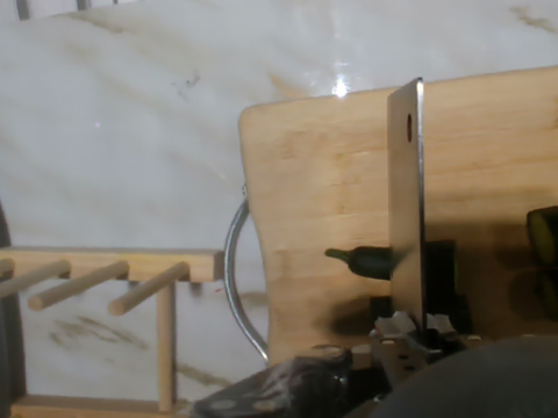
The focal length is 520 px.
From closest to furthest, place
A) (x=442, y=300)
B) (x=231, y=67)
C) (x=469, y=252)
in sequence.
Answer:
(x=442, y=300), (x=469, y=252), (x=231, y=67)

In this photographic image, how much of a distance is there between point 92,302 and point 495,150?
0.992ft

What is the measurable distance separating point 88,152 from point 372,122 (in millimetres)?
204

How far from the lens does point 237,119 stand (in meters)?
0.371

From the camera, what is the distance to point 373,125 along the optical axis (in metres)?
0.337

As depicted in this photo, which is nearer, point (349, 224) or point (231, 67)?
point (349, 224)

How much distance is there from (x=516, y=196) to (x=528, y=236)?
1.04 inches

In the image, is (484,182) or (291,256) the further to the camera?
(291,256)

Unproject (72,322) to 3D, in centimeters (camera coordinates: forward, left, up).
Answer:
(40.2, 15.1, -8.4)

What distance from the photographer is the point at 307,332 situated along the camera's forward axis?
14.02 inches

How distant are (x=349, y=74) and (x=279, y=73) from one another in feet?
0.158

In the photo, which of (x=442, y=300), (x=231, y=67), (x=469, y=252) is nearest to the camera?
(x=442, y=300)

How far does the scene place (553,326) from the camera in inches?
12.94

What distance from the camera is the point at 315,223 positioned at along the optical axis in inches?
13.73

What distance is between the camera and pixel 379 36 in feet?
1.154

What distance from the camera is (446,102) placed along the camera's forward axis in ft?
1.077

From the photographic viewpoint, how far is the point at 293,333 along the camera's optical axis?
14.08 inches

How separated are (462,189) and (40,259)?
11.57 inches

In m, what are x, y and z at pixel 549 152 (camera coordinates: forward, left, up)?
(0.321, -0.170, 0.036)

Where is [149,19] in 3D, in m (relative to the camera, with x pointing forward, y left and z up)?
(0.377, 0.090, 0.132)

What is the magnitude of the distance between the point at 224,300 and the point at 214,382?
62 millimetres

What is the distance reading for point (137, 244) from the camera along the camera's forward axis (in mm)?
391

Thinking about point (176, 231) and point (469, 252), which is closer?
point (469, 252)
